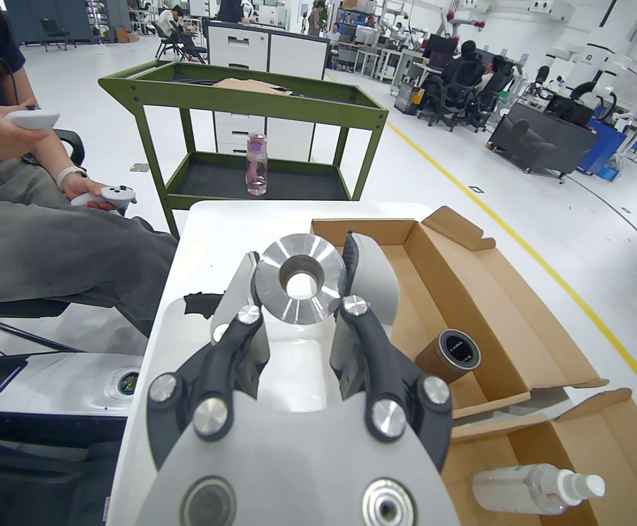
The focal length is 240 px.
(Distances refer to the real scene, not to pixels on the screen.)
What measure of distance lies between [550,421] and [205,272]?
1.674 ft

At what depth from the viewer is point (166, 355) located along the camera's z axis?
24.4cm

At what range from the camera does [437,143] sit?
3.035 m

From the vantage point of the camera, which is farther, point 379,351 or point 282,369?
point 282,369

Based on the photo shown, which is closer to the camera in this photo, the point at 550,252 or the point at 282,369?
the point at 282,369

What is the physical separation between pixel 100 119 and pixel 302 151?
211.6 centimetres

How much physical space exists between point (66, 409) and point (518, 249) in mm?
2298

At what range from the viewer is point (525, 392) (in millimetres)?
255

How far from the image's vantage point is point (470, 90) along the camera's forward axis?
11.355 feet

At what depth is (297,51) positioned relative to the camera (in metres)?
1.429

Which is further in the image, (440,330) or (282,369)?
(440,330)

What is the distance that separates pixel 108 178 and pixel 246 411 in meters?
2.163

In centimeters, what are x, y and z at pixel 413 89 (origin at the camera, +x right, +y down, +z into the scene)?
(175.4, -280.0, 389.9)

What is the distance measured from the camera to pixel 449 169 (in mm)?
2463

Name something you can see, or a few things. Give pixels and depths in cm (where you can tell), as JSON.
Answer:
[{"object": "green cart", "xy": [259, 146], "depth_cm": 79.5}, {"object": "silver metal ring", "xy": [301, 285]}]

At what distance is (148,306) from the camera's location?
1.689 feet

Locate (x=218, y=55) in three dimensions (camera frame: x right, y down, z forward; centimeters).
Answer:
(-59.9, -128.0, 146.5)

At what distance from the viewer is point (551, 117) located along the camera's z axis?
96.74 inches
